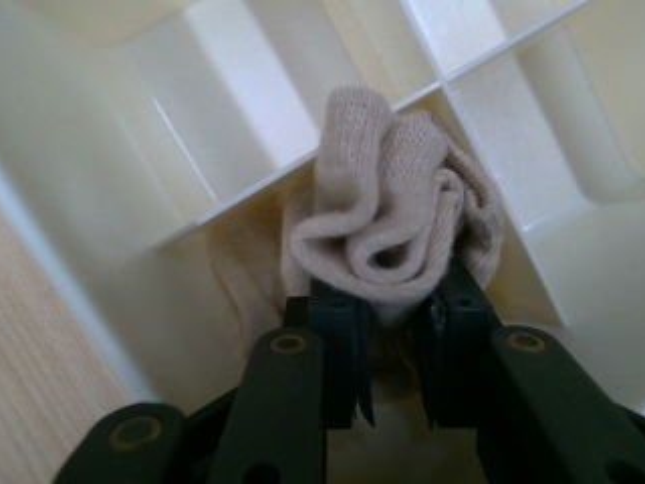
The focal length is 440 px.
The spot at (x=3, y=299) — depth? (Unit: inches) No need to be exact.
Roughly 5 in.
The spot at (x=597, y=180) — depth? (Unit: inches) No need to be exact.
Roughly 5 in.
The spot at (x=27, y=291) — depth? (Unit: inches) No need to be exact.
Roughly 5 in.
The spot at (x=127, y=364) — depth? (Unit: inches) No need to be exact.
Roughly 5 in.
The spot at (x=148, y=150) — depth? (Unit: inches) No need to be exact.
Roughly 5 in.
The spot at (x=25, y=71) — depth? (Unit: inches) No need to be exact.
Roughly 5 in.
